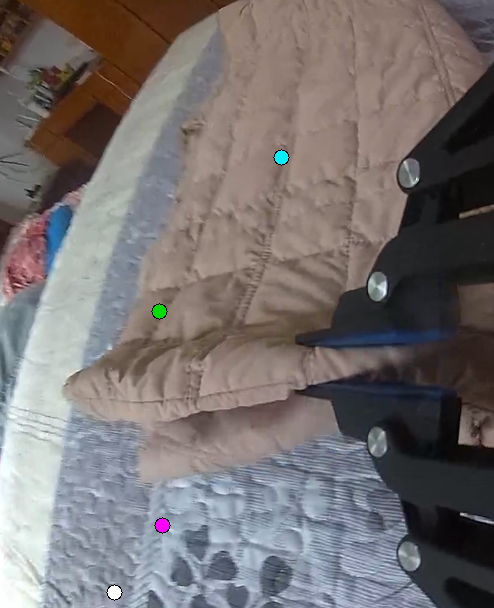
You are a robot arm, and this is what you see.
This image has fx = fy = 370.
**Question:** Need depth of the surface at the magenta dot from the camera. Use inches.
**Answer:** about 8.6 in

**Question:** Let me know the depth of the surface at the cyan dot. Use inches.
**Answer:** about 9.7 in

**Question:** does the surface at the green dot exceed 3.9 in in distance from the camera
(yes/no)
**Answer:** yes

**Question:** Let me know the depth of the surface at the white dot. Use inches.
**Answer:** about 8.4 in

